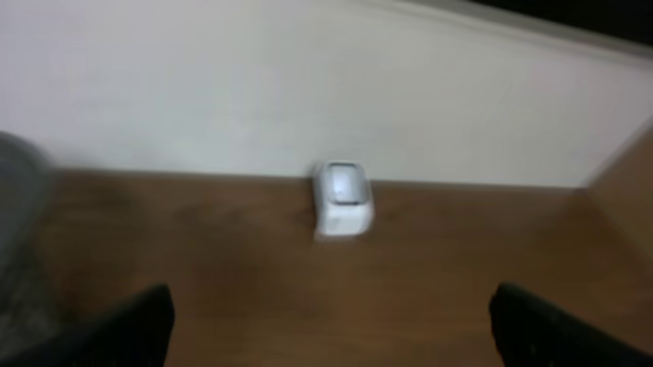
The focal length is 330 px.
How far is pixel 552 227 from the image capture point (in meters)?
0.81

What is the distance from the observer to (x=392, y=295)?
56.5 cm

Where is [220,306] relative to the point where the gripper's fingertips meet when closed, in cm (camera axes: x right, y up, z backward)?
(-15.6, -14.3, -38.3)

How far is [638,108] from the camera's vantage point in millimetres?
778

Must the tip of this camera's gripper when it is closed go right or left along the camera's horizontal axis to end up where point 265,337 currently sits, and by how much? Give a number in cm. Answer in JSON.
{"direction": "left", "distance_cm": 8.8}

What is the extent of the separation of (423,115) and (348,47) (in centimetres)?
21.8

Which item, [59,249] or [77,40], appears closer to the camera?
[77,40]

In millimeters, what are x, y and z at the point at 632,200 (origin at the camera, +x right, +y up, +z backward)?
(799, -42, -864)

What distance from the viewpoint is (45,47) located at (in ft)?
1.40

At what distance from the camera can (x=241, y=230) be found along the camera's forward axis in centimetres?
57.5

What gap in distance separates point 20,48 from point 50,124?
11.9cm

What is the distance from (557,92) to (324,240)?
0.57m

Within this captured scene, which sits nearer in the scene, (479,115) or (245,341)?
(245,341)

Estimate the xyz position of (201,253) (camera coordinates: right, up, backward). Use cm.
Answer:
(-20.3, -11.0, -52.7)

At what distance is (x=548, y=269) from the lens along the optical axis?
707 mm

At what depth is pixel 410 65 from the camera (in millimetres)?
561

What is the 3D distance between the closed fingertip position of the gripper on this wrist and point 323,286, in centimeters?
46.7

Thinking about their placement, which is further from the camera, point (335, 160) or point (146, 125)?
point (335, 160)

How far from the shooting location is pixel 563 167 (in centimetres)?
88.4

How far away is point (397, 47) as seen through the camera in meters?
0.53

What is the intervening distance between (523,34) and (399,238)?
42.6cm

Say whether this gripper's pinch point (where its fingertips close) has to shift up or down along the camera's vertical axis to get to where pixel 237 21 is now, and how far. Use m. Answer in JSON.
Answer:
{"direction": "up", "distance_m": 0.258}

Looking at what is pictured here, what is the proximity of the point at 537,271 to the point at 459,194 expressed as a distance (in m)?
0.23

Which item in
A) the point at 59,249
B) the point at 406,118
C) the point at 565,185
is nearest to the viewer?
the point at 59,249

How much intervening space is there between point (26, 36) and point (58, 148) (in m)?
0.18

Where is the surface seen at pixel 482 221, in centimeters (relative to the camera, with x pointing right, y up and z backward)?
(35.3, -8.6, -76.0)

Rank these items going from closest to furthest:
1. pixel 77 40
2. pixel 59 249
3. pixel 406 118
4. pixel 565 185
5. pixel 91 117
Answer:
pixel 77 40
pixel 59 249
pixel 91 117
pixel 406 118
pixel 565 185
